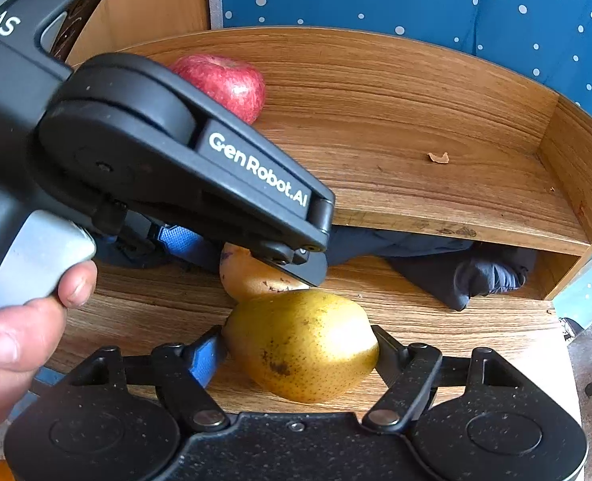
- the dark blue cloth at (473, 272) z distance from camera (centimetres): 16.4
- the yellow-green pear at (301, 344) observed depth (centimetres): 10.8
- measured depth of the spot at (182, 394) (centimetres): 6.2
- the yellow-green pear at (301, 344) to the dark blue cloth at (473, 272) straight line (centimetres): 12.5
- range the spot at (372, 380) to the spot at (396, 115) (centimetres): 18.0
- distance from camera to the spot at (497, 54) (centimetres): 15.9
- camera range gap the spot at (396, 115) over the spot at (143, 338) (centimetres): 3.8
